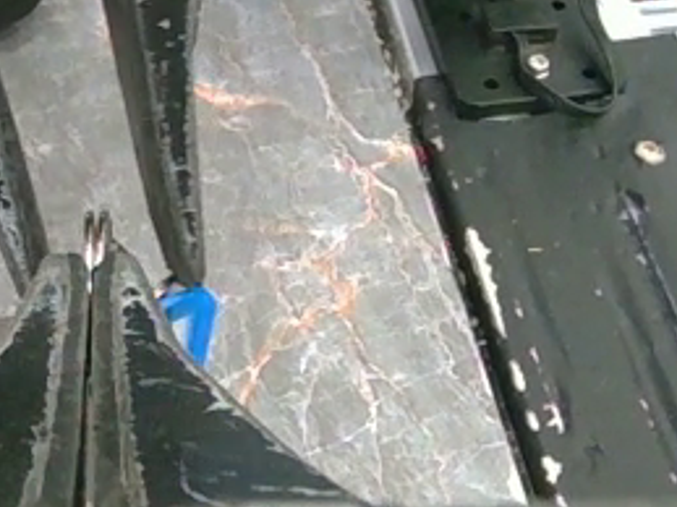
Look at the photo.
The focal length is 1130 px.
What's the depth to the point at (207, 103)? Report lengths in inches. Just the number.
18.4
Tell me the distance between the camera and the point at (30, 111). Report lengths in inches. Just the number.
18.1
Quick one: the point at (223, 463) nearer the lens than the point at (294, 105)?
Yes
